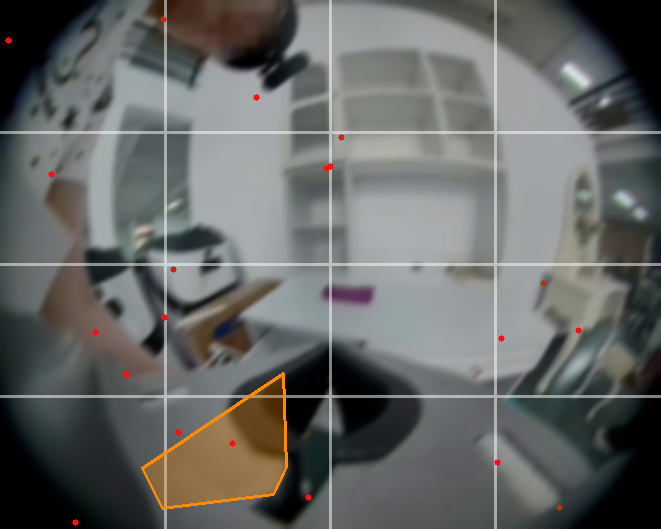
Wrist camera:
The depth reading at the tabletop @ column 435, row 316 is 38.6 cm.
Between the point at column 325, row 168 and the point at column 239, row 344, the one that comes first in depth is the point at column 325, row 168.
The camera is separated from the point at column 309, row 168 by 58.9 cm.
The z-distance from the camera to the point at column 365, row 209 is 80.2 cm.
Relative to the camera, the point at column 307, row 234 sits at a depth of 83.2 cm.
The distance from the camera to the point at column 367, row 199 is 78.6 cm.
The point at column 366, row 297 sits 48.5 cm from the camera.
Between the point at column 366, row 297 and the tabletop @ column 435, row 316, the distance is 21.4 cm.
